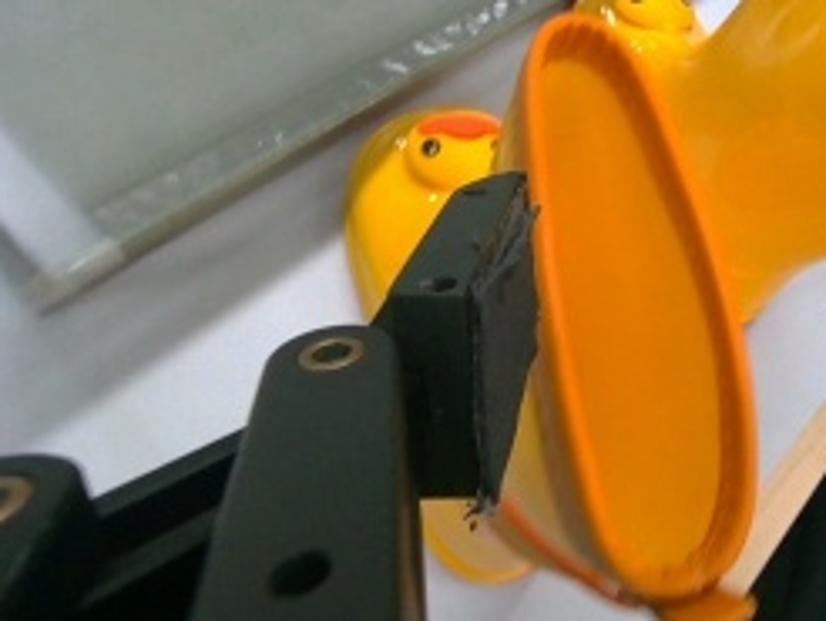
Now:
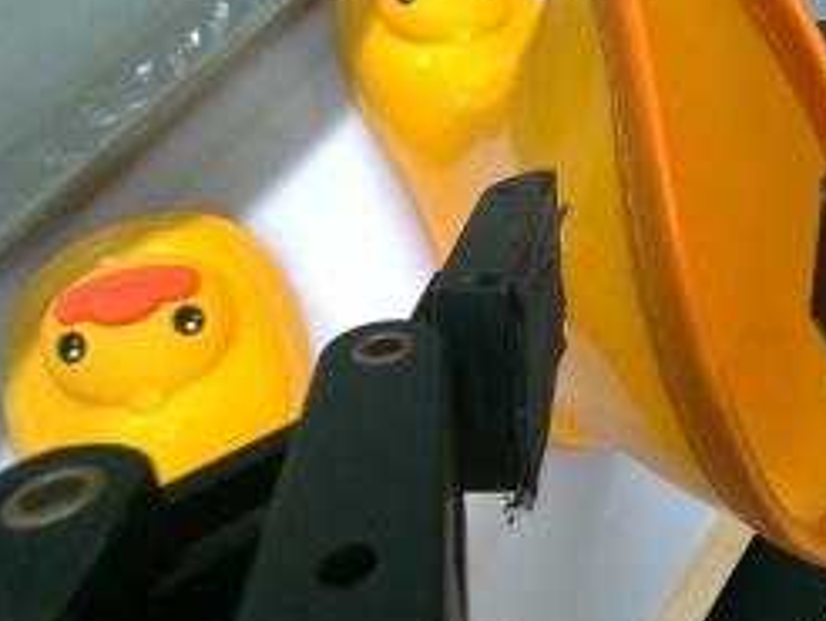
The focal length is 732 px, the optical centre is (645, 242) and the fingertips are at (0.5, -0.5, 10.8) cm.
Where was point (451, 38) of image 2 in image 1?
[660, 26]
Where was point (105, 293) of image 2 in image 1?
[455, 122]
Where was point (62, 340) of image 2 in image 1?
[426, 142]
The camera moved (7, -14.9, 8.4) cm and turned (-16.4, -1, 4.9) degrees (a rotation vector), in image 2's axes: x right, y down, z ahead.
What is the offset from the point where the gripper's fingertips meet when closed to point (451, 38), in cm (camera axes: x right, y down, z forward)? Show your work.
Same point in image 1: (660, 26)
Lens distortion: small
Corrected for the turn = (660, 26) rotated by (16.4, 1, -4.9) degrees = (645, -232)
Parallax in y = -232 - 38 = -270 px
Pixels from centre = -232 - 242 = -474 px
Depth = (focal length · move down - pixels from centre · move ahead) / parallax = (732 · (-14.9) - (-474) · 8.4) / (-270) = (-10906.8 - (-3981.6)) / (-270) = -6925.2 / (-270) = 25.6 cm
Right of the camera = (x - centre x) · depth / focal length = (451 - 645) · 25.6 / 732 = -6.8 cm
Down from the camera = (y - centre y) · depth / focal length = (38 - 242) · 25.6 / 732 = -7.1 cm
From the fingertips = (right, down, depth) - fingertips = (-6.8, -7.1, 25.6) - (0.5, -0.5, 10.8) = (-7.3, -6.6, 14.8) cm
Between the fingers? no
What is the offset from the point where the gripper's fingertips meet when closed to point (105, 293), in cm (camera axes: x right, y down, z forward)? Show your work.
Same point in image 1: (455, 122)
Lens distortion: small
Corrected for the turn = (455, 122) rotated by (16.4, 1, -4.9) degrees = (432, -90)
Parallax in y = -90 - 293 = -383 px
Pixels from centre = -90 - 242 = -332 px
Depth = (focal length · move down - pixels from centre · move ahead) / parallax = (732 · (-14.9) - (-332) · 8.4) / (-383) = (-10906.8 - (-2788.8)) / (-383) = -8118 / (-383) = 21.2 cm
Right of the camera ≈ -15.8 cm
Down from the camera ≈ 1.5 cm
From the fingertips = (right, down, depth) - fingertips = (-15.8, 1.5, 21.2) - (0.5, -0.5, 10.8) = (-16.3, 2.0, 10.4) cm
Between the fingers? no
